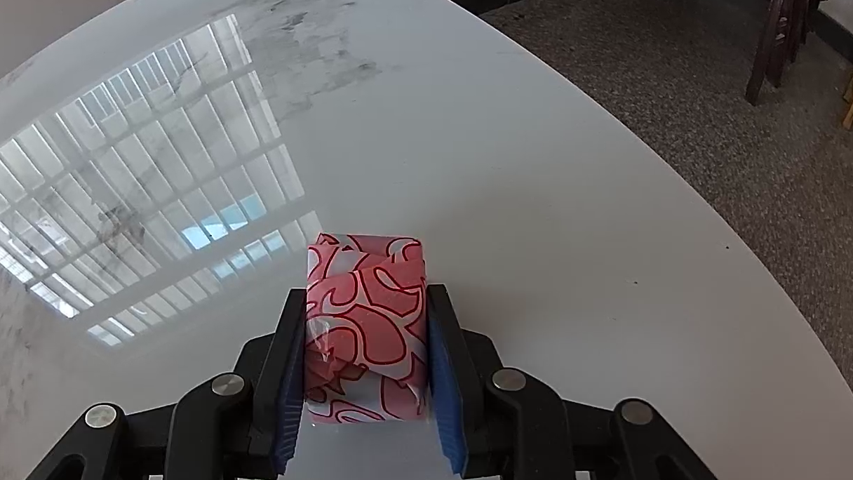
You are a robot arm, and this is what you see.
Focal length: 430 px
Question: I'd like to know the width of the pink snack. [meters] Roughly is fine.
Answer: 0.03 m.

